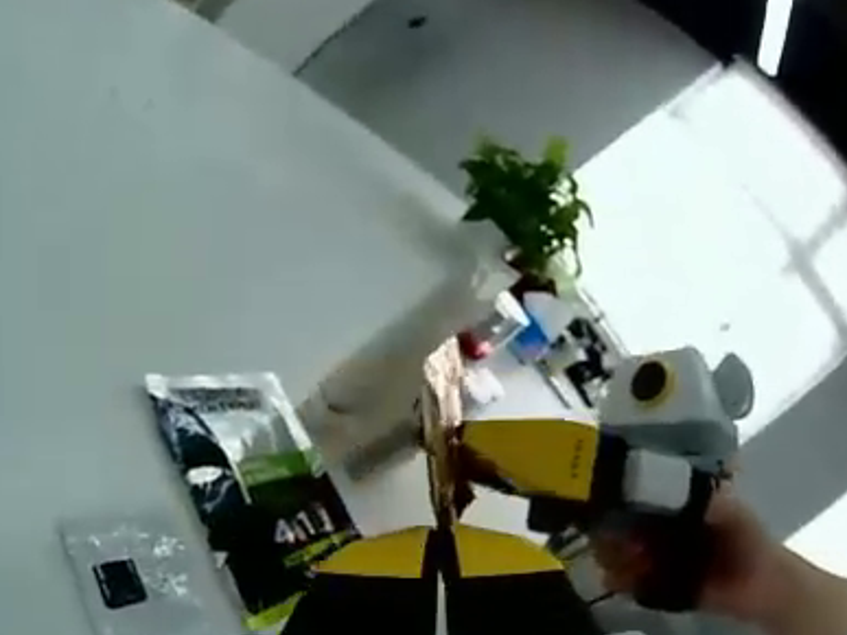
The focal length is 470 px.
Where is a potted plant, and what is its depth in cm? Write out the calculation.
Position in the image: (530, 202)
Opposite edges: (477, 143), (576, 243)
Apparent span = √((576 - 477)² + (243 - 143)²) = 141 px
Physical span ≈ 35.0 cm
Distance = focal length · physical span / apparent span = 470 · 35.0 / 141 = 116.7 cm
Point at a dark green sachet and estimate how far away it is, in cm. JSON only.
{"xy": [254, 487], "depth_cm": 25.8}
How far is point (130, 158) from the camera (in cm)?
34.3
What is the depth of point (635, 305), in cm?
227.4
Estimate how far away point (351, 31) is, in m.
2.920
